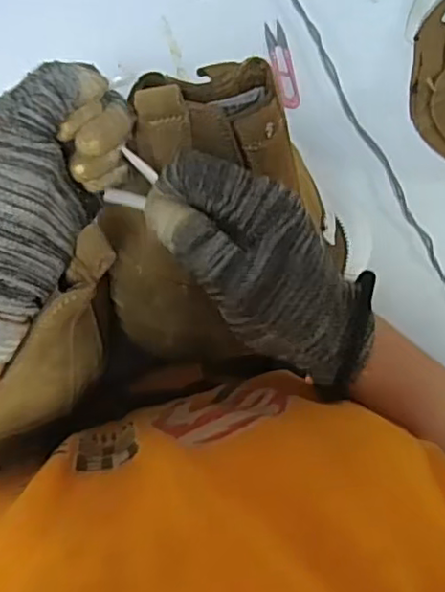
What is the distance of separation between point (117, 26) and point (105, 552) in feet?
2.011

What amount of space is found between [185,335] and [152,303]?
3.2 centimetres

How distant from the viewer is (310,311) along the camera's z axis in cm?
29.4

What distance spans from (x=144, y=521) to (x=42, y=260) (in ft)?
0.418

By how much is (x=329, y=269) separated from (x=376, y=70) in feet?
1.522

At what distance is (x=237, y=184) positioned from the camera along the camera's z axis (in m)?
0.292

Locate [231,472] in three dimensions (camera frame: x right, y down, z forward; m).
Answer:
(0.004, 0.074, 0.275)

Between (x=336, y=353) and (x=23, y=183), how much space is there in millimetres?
166

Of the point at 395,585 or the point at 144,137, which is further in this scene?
the point at 144,137

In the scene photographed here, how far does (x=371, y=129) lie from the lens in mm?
674

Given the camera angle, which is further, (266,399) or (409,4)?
(409,4)

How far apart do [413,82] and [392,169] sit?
0.378 ft

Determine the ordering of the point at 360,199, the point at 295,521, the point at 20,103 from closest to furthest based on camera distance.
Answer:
1. the point at 295,521
2. the point at 20,103
3. the point at 360,199

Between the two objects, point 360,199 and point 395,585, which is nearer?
point 395,585

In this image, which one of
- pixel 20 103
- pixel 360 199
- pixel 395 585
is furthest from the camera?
pixel 360 199

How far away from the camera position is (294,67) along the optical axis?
679 mm

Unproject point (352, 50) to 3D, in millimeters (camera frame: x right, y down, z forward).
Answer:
(147, -278, 676)

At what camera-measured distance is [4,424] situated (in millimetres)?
384

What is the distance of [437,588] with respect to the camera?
21.0cm

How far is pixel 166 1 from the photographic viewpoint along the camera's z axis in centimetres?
69.2

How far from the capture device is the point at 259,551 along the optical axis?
9.18 inches

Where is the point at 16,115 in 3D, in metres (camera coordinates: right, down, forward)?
(-0.091, -0.080, 0.275)

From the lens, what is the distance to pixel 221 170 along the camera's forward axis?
29.2 centimetres
